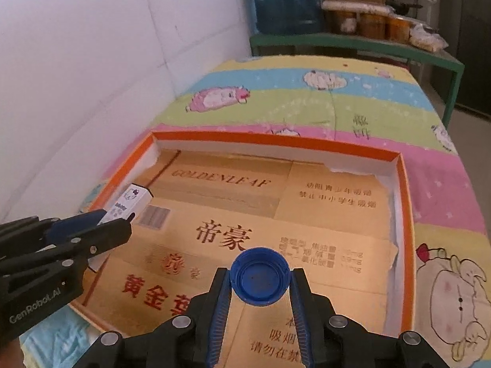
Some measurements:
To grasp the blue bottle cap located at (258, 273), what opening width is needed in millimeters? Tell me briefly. 31 mm
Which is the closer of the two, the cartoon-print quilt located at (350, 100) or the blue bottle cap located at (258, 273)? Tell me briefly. It looks like the blue bottle cap is nearer.
